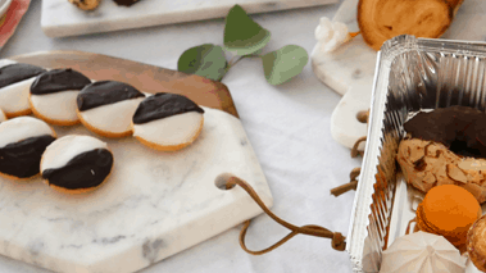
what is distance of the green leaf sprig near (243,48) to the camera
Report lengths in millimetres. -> 822 mm
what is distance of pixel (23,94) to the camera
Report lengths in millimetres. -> 730 mm
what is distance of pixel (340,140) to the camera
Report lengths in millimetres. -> 738 mm
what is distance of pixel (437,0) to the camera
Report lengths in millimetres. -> 776 mm
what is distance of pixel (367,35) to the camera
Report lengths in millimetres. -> 811 mm
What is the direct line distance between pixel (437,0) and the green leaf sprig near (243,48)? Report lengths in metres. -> 0.182 m
